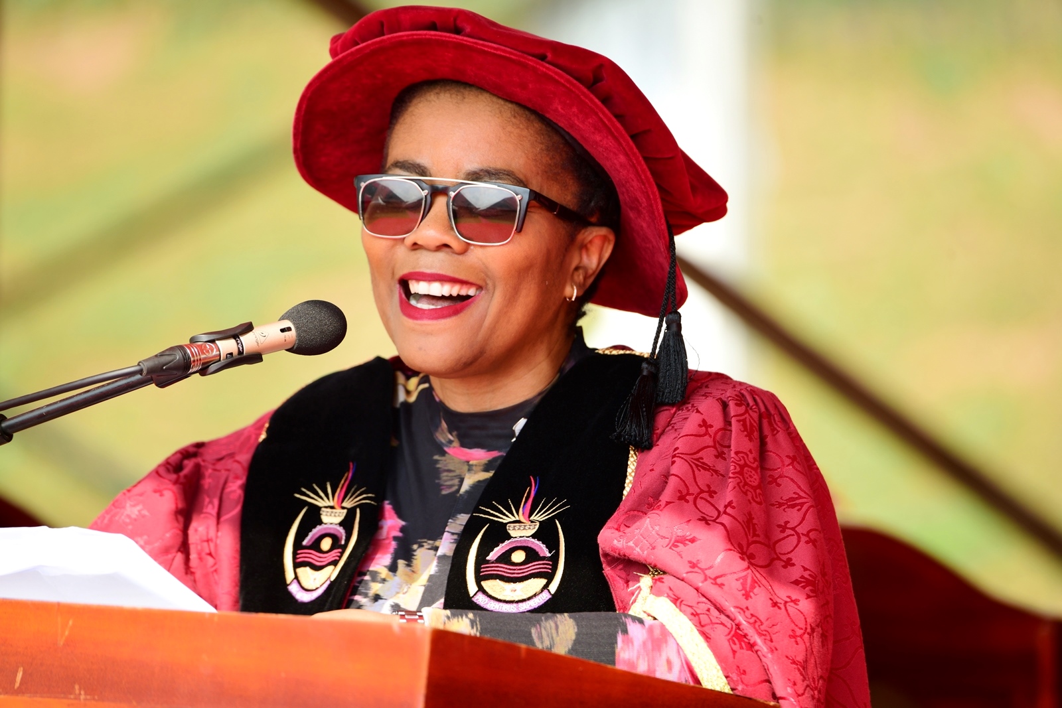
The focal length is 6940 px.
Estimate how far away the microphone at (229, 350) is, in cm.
468.0
